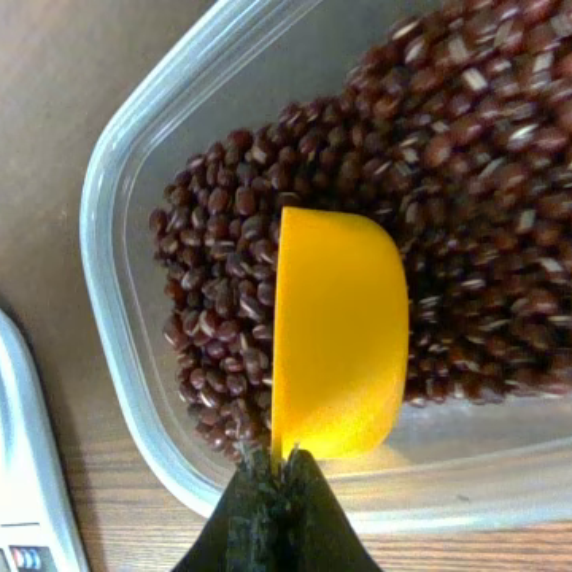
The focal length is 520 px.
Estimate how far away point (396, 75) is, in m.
0.125
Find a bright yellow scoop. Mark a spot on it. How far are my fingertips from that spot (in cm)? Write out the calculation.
Where the fingertips would meet: at (285, 474), depth ≈ 9.5 cm
Bright yellow scoop: at (342, 286), depth ≈ 11.0 cm
Ahead = object depth - fingertip depth = 11.0 - 9.5 = 1.5 cm
Right of the fingertips ≈ 1.2 cm
Down from the fingertips ≈ -3.5 cm
Total distance = √(ahead² + right² + down²) = √(1.5² + 1.2² + (-3.5)²) = 4.0 cm
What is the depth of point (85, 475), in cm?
31.7
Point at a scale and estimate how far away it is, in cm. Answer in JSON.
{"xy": [13, 517], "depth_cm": 33.4}
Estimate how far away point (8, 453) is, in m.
0.320
